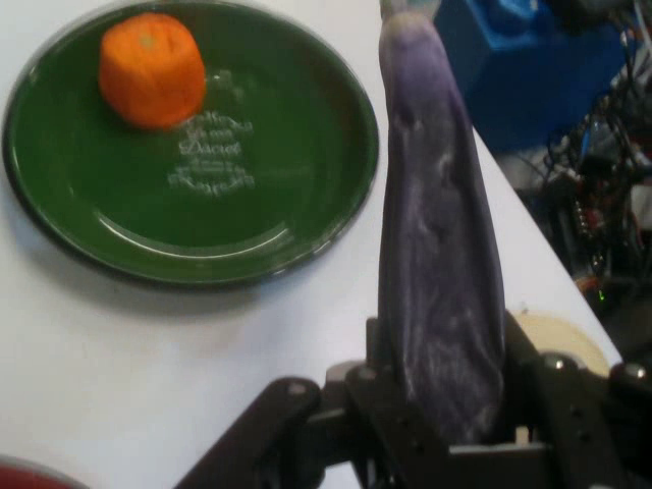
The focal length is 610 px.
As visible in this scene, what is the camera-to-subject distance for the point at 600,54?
0.93m

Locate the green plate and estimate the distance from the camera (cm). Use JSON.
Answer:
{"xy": [113, 239], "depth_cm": 35.9}

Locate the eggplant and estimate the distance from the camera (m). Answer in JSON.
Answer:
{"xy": [440, 255], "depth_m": 0.165}

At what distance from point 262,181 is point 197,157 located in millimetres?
45

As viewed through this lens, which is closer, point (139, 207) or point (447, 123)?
point (447, 123)

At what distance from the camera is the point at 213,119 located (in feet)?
1.37

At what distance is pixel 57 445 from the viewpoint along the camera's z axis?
12.37 inches

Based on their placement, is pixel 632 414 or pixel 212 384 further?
pixel 212 384

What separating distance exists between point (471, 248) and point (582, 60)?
2.917ft

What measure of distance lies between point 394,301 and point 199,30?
0.33 meters

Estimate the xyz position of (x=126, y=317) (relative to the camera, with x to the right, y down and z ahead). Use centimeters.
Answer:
(-11.3, 4.2, 35.0)

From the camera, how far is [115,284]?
14.05 inches

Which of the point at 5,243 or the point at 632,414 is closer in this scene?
the point at 632,414

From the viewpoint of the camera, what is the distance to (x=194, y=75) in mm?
387

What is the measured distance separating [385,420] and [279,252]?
26.6cm

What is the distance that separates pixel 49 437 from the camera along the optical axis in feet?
1.03

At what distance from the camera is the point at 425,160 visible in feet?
0.57

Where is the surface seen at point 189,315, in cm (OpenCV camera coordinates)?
(-7.9, 4.2, 35.8)

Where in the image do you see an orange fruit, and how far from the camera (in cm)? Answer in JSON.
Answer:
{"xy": [152, 68], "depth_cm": 36.7}

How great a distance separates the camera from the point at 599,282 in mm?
731
